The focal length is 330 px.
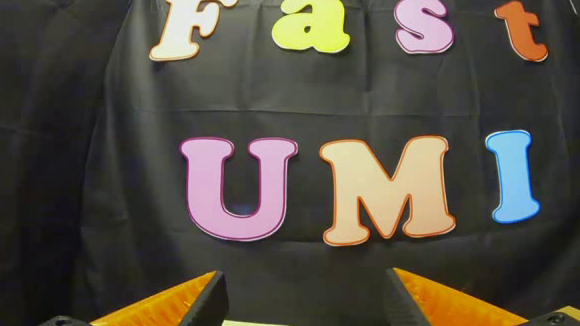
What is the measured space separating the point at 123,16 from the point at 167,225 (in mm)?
780

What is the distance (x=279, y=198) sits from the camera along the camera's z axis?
0.74m

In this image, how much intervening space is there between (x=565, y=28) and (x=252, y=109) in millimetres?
1144

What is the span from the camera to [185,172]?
0.78 metres

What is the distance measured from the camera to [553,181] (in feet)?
2.13

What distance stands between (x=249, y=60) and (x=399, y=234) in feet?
2.09

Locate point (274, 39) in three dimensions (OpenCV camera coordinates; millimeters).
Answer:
(-47, -386, 813)

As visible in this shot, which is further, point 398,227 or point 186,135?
point 186,135

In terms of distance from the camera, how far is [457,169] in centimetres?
71.4

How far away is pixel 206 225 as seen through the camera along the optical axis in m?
0.76

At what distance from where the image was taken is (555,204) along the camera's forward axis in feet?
2.10

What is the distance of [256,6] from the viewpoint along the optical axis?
838mm

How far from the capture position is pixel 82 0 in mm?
649

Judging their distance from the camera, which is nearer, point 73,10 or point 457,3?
point 73,10

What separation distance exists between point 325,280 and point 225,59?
0.70 meters

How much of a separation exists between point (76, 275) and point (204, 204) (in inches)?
19.48

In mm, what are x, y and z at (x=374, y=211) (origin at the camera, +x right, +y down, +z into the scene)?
(196, 134, 720)

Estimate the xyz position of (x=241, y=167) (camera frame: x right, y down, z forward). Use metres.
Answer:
(-0.117, 0.014, 0.760)

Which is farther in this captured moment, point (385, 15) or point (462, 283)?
point (385, 15)

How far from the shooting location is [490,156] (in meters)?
0.70

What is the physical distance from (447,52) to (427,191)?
0.45 m
